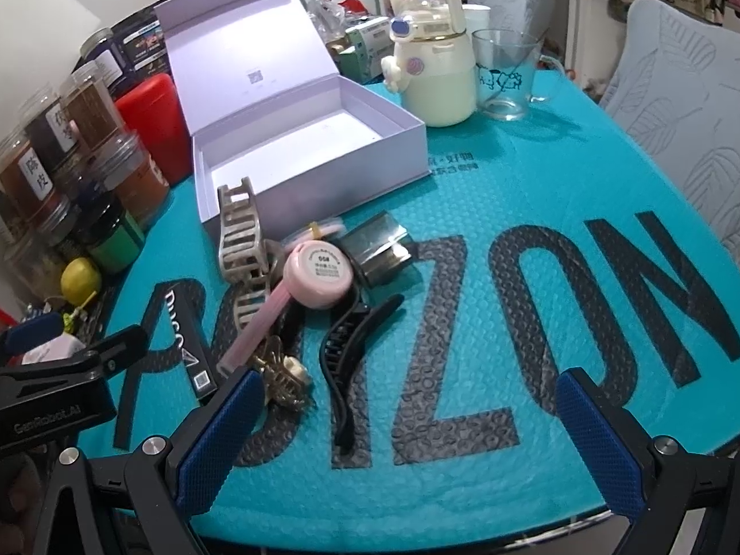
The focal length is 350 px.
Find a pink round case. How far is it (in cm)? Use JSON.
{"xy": [318, 275], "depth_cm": 23.6}
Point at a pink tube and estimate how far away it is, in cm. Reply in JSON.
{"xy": [257, 327], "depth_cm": 20.6}
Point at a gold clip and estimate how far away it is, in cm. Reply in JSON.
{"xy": [283, 378], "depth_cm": 19.5}
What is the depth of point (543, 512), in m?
0.149
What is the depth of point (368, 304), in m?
0.257
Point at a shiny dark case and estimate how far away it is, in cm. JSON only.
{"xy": [378, 252], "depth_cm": 24.6}
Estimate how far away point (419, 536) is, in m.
0.149
